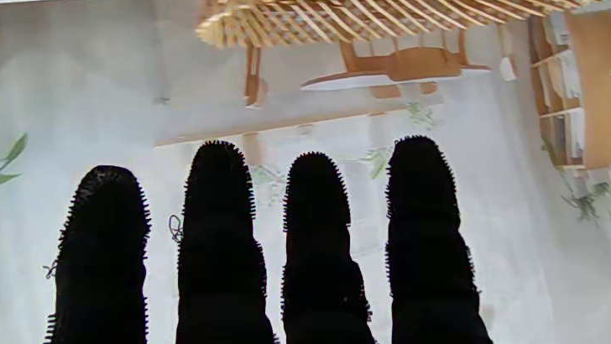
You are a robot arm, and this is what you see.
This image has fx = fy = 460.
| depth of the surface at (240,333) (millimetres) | 95 |
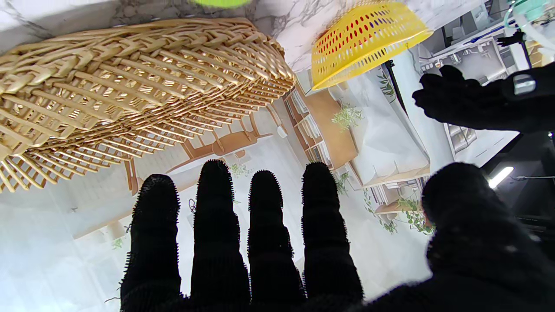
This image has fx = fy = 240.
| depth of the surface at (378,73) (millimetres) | 1183 |
